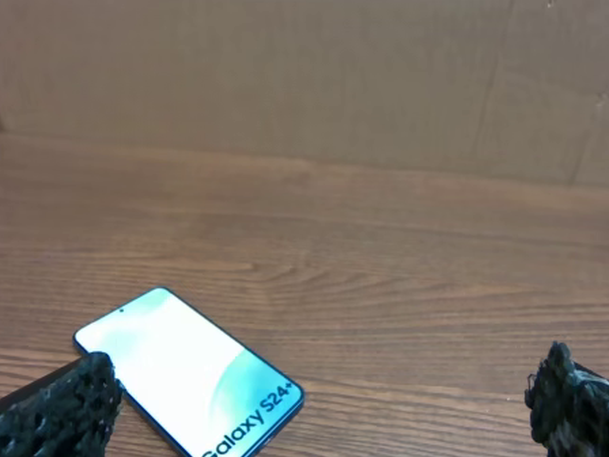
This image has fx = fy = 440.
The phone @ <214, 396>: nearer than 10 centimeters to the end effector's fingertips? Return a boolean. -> False
